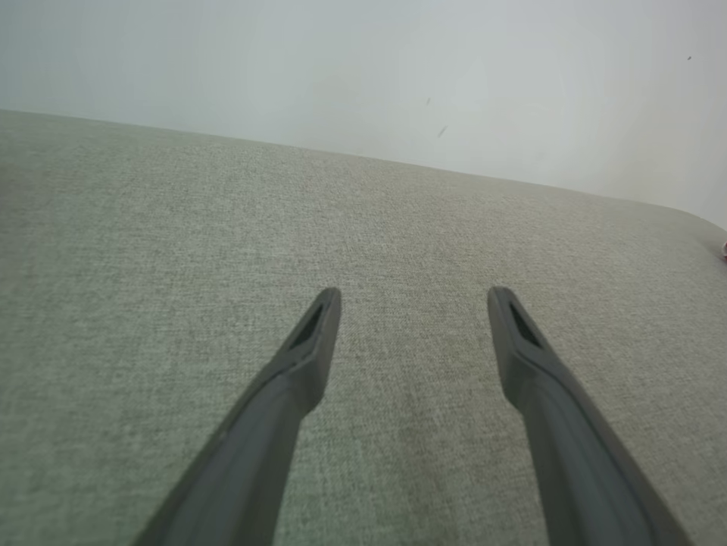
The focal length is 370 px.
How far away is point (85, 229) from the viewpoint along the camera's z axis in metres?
0.166

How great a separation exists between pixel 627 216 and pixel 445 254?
0.286 metres

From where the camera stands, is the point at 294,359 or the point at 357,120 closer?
the point at 294,359

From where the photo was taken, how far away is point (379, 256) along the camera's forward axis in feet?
0.631

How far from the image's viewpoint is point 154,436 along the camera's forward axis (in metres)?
0.108

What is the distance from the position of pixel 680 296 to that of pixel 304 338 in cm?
27.6

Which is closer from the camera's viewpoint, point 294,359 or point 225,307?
point 294,359

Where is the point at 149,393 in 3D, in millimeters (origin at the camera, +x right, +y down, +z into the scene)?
(-63, 35, 116)

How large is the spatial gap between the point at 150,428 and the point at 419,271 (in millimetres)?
127

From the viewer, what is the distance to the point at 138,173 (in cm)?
21.5

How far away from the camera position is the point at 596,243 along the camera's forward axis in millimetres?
275

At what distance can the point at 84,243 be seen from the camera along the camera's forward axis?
0.159m

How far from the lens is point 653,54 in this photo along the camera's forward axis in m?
0.492

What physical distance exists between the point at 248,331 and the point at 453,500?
88mm

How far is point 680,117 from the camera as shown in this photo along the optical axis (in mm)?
564

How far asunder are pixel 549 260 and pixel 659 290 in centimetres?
8.7

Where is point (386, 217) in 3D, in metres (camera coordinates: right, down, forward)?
(0.014, -0.035, 0.230)

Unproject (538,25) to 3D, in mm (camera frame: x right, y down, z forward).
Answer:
(224, -322, 443)

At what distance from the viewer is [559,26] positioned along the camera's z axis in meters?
0.449

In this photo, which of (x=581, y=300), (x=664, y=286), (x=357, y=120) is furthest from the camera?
(x=357, y=120)

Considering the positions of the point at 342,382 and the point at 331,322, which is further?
the point at 342,382

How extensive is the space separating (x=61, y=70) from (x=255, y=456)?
0.491 m

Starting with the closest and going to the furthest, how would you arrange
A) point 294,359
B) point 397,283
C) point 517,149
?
1. point 294,359
2. point 397,283
3. point 517,149
